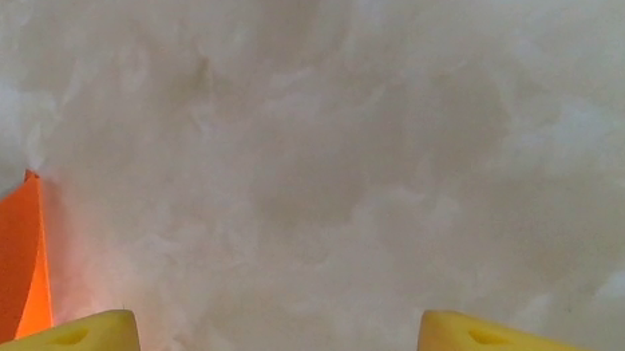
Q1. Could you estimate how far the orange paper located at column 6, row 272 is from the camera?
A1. 20.0 centimeters

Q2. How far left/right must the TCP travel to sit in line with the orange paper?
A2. 10.4 centimeters to the left

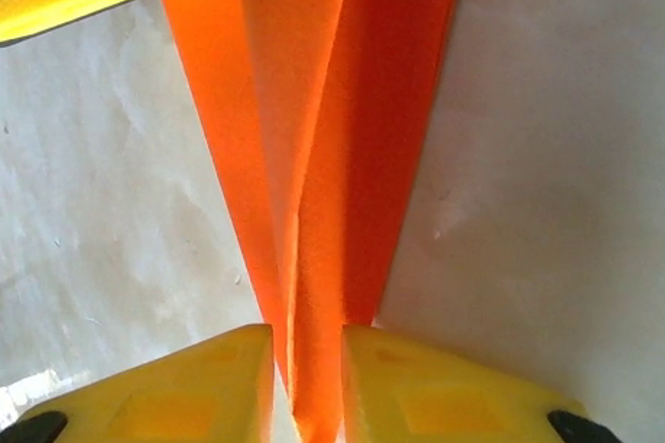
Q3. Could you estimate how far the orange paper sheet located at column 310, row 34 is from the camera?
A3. 8.5 centimeters

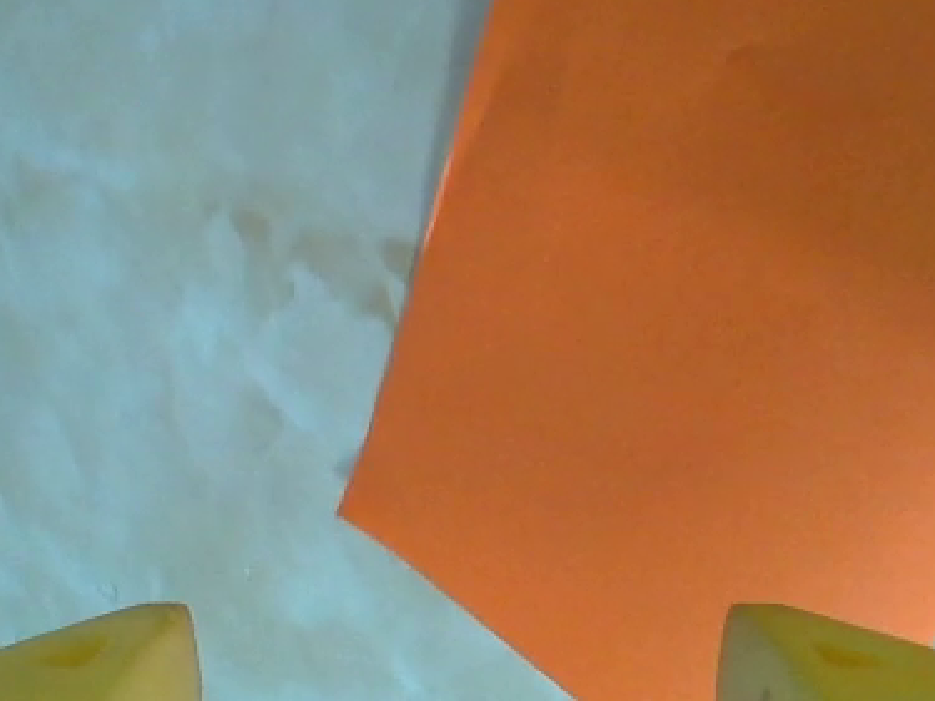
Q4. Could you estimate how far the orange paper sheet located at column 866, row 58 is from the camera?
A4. 13.3 centimeters

